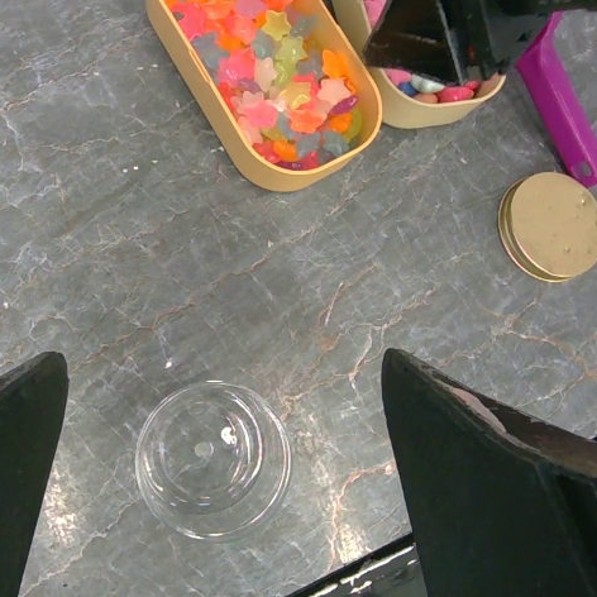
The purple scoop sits 39.9 cm from the camera.
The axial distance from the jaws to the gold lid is 20.7 cm.
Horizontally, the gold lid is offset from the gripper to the right.
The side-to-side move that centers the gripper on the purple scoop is 23.5 cm right.
